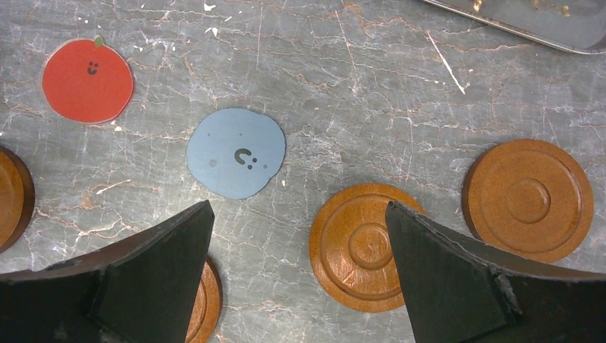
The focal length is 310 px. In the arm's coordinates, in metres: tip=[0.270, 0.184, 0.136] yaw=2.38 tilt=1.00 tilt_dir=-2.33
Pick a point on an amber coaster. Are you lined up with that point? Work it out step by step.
Amber coaster: pixel (18, 196)
Spot straight below the gripper: (300, 207)
Offset right in the picture ≈ -0.250 m
Offset up in the picture ≈ 0.009 m
Picture right, in the arm's axes = (cos(yaw), sin(yaw)) = (cos(2.38), sin(2.38)) = (-0.724, 0.690)
Picture up, in the arm's axes = (-sin(yaw), cos(yaw)) = (-0.690, -0.724)
Move = offset right × picture right + offset up × picture up = -0.250 × (-0.724, 0.690) + 0.009 × (-0.690, -0.724) = (0.175, -0.179) m
Goal = tip + move = (0.270, 0.184) + (0.175, -0.179) = (0.445, 0.005) m
Distance to move = √(0.175² + (-0.179)²) = 0.250 m
Lined up (within 0.02 m)? 0.250 ≥ 0.02, so no
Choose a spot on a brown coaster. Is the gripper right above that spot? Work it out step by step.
Brown coaster: pixel (527, 187)
Spot straight below the gripper: (300, 207)
Offset right in the picture ≈ 0.199 m
Offset up in the picture ≈ 0.016 m
Picture right, in the arm's axes = (cos(yaw), sin(yaw)) = (cos(2.38), sin(2.38)) = (-0.724, 0.690)
Picture up, in the arm's axes = (-sin(yaw), cos(yaw)) = (-0.690, -0.724)
Move = offset right × picture right + offset up × picture up = 0.199 × (-0.724, 0.690) + 0.016 × (-0.690, -0.724) = (-0.155, 0.126) m
Goal = tip + move = (0.270, 0.184) + (-0.155, 0.126) = (0.115, 0.310) m
Distance to move = √((-0.155)² + 0.126²) = 0.200 m
Lined up (within 0.02 m)? 0.200 ≥ 0.02, so no
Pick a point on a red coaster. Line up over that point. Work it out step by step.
Red coaster: pixel (87, 75)
Spot straight below the gripper: (300, 207)
Offset right in the picture ≈ -0.201 m
Offset up in the picture ≈ 0.124 m
Picture right, in the arm's axes = (cos(yaw), sin(yaw)) = (cos(2.38), sin(2.38)) = (-0.724, 0.690)
Picture up, in the arm's axes = (-sin(yaw), cos(yaw)) = (-0.690, -0.724)
Move = offset right × picture right + offset up × picture up = -0.201 × (-0.724, 0.690) + 0.124 × (-0.690, -0.724) = (0.060, -0.228) m
Goal = tip + move = (0.270, 0.184) + (0.060, -0.228) = (0.330, -0.044) m
Distance to move = √(0.060² + (-0.228)²) = 0.236 m
Lined up to begin with (within 0.02 m)? 0.236 ≥ 0.02, so no
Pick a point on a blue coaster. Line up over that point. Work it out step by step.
Blue coaster: pixel (236, 146)
Spot straight below the gripper: (300, 207)
Offset right in the picture ≈ -0.058 m
Offset up in the picture ≈ 0.055 m
Picture right, in the arm's axes = (cos(yaw), sin(yaw)) = (cos(2.38), sin(2.38)) = (-0.724, 0.690)
Picture up, in the arm's axes = (-sin(yaw), cos(yaw)) = (-0.690, -0.724)
Move = offset right × picture right + offset up × picture up = -0.058 × (-0.724, 0.690) + 0.055 × (-0.690, -0.724) = (0.004, -0.080) m
Goal = tip + move = (0.270, 0.184) + (0.004, -0.080) = (0.274, 0.104) m
Distance to move = √(0.004² + (-0.080)²) = 0.080 m
Lined up to begin with (within 0.02 m)? 0.080 ≥ 0.02, so no
